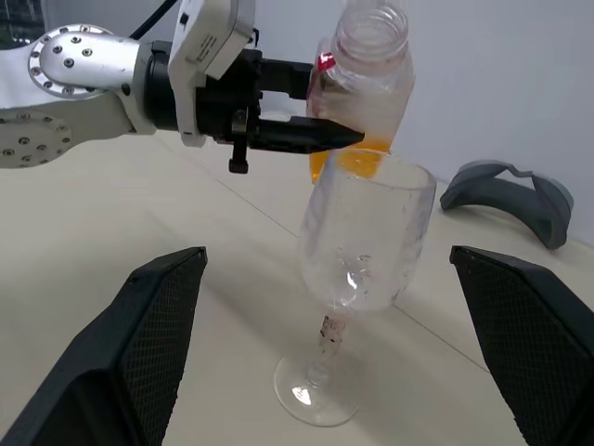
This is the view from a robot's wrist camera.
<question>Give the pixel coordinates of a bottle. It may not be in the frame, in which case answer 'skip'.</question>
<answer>column 365, row 80</answer>
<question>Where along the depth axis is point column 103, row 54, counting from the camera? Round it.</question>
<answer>23cm.</answer>
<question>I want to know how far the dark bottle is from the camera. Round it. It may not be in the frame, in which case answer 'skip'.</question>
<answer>skip</answer>
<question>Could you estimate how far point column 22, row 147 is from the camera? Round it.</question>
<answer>23cm.</answer>
